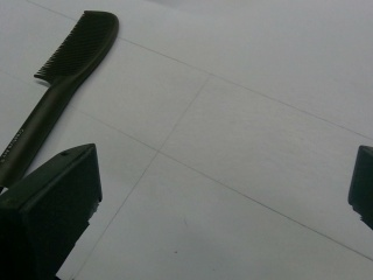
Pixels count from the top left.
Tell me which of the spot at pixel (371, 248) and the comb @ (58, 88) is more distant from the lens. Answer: The comb @ (58, 88).
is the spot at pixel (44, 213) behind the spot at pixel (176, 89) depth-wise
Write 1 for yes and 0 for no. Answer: 0
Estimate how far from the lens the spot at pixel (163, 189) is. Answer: 7.7 inches.
